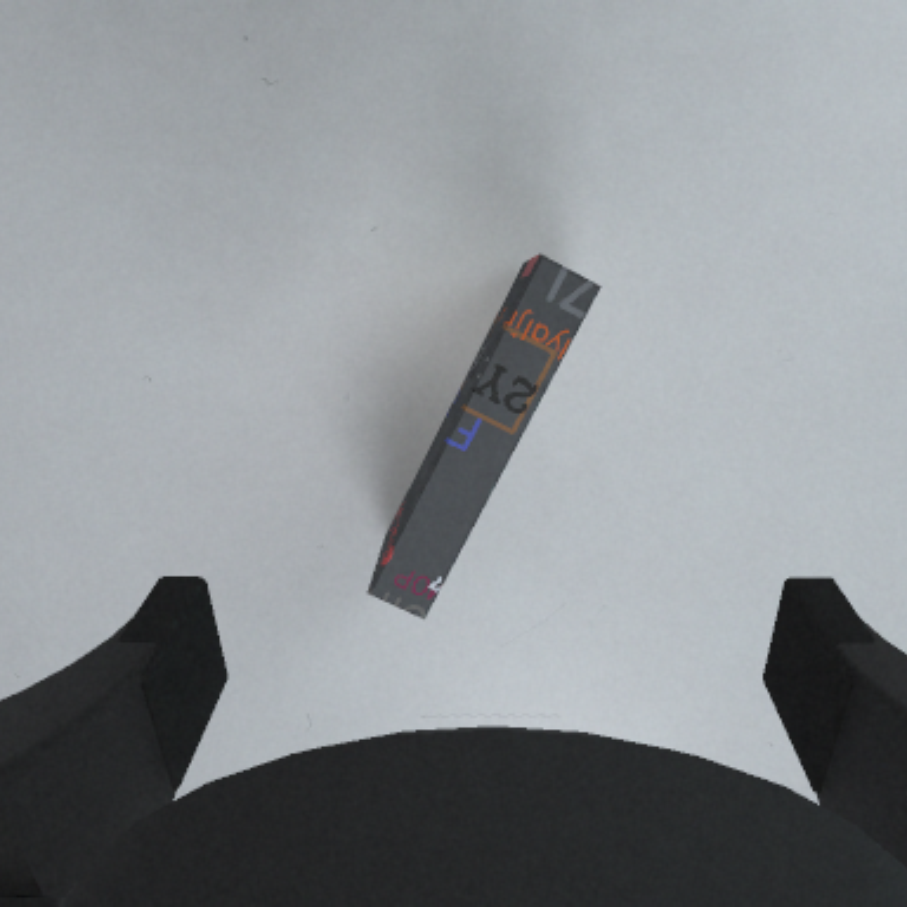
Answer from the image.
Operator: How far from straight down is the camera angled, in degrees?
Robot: 12°
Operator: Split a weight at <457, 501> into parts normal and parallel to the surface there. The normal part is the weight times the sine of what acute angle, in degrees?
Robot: 90°
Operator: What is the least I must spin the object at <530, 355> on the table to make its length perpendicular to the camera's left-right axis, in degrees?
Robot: 24°
